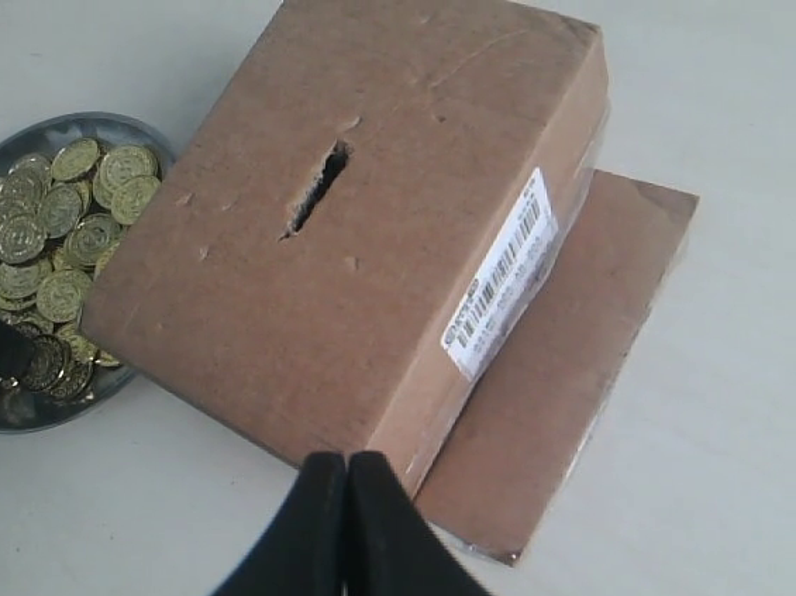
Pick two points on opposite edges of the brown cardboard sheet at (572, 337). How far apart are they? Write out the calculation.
Real span ≈ 19.4 cm
Edges: (461, 539), (656, 186)
Span in pixels = sqrt((656 - 461)^2 + (539 - 186)^2) = 403 px
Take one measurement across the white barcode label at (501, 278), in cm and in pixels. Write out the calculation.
Real span ≈ 7.6 cm
Edges: (456, 363), (547, 196)
Span in pixels = sqrt((547 - 456)^2 + (363 - 196)^2) = 190 px
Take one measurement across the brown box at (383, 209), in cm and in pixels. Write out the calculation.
Real span ≈ 15.5 cm
Edges: (215, 108), (529, 297)
Span in pixels = sqrt((529 - 215)^2 + (297 - 108)^2) = 366 px
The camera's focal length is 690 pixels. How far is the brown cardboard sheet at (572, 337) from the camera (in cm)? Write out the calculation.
Distance from the camera = focal length * real span / span in pixels = 690 * 19.4 / 403 = 33.2 cm
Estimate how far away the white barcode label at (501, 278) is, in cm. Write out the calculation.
Distance from the camera = focal length * real span / span in pixels = 690 * 7.6 / 190 = 27.6 cm
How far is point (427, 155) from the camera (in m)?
0.26
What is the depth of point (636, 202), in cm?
34.3
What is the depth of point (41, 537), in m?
0.37
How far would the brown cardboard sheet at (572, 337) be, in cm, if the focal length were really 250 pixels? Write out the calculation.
Distance from the camera = focal length * real span / span in pixels = 250 * 19.4 / 403 = 12.0 cm
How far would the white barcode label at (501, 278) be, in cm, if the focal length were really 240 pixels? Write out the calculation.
Distance from the camera = focal length * real span / span in pixels = 240 * 7.6 / 190 = 9.6 cm
